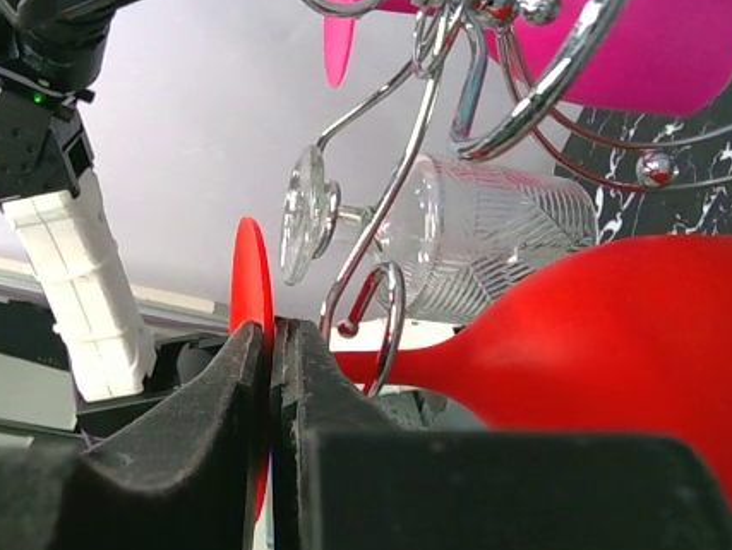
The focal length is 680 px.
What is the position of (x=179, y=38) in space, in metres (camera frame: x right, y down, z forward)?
(-0.205, -0.259, 0.716)

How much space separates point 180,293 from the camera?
910 mm

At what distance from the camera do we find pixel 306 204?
0.844ft

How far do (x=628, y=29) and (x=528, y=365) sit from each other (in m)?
0.18

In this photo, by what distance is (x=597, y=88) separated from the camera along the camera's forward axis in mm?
303

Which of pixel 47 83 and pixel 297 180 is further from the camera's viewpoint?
pixel 47 83

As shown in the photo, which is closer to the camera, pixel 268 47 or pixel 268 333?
pixel 268 333

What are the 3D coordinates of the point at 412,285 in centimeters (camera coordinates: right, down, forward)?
(1.8, 0.4, 26.9)

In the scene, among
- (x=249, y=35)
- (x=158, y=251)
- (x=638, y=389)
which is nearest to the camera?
(x=638, y=389)

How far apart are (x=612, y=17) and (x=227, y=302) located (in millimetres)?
871

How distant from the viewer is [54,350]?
92.9cm

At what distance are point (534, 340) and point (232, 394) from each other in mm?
100

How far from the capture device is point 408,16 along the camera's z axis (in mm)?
722

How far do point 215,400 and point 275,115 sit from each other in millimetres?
717

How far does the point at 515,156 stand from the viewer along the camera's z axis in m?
0.83

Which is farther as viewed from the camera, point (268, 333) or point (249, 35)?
point (249, 35)

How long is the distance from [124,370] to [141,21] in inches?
15.80

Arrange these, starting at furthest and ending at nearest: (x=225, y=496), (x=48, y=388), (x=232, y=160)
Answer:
(x=48, y=388) > (x=232, y=160) > (x=225, y=496)

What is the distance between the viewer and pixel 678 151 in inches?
23.31

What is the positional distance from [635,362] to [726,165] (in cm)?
43.8

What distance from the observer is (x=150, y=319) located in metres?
0.88

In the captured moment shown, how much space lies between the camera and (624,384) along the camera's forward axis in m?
0.17

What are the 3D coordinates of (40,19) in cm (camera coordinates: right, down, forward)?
(-16.1, -12.7, 31.6)
